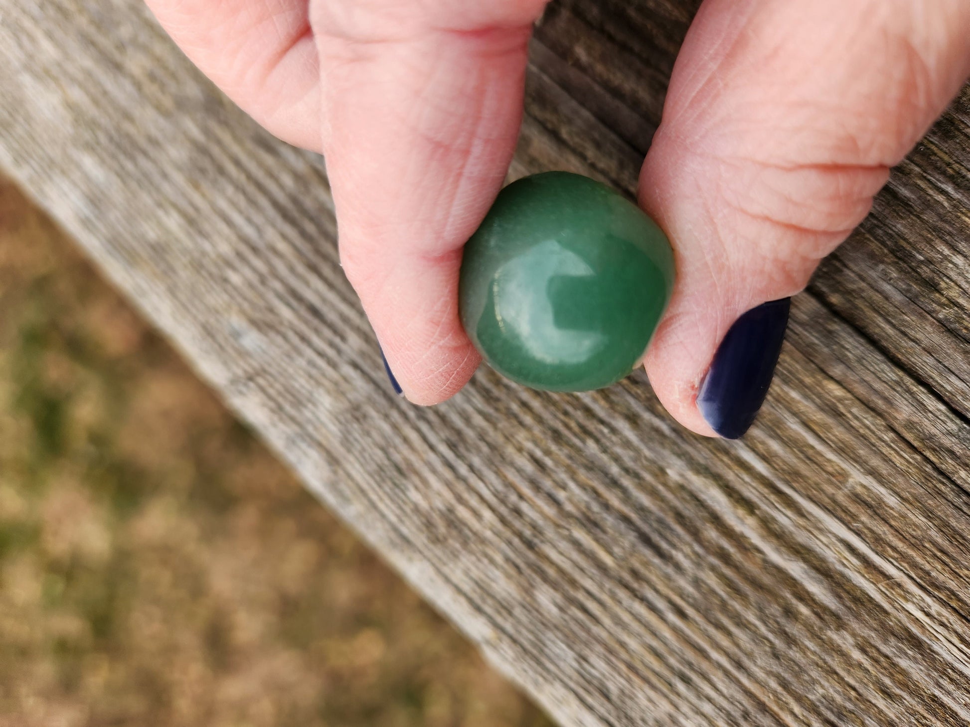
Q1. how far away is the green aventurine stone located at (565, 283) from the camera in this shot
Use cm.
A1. That's 12.6 centimetres.

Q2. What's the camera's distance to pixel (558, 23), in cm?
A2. The camera is 15.0 centimetres from pixel (558, 23).

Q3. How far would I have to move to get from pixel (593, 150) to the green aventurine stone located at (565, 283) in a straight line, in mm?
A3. Somewhere around 31 millimetres.

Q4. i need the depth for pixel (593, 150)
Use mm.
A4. I'd estimate 151 millimetres.

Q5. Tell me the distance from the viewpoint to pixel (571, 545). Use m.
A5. Around 0.158 metres.

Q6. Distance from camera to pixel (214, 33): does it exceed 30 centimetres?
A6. No.

